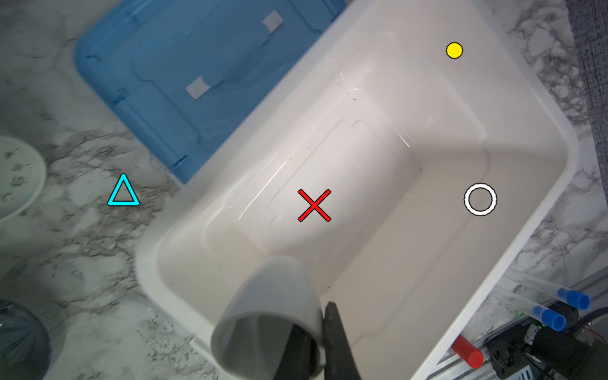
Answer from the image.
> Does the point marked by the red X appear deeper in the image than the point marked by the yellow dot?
Yes
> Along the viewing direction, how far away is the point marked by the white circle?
Roughly 0.241 metres
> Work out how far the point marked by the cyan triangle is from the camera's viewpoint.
Roughly 0.289 metres
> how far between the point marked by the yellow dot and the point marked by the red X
Roughly 0.235 metres
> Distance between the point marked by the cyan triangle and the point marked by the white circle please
Roughly 0.452 metres
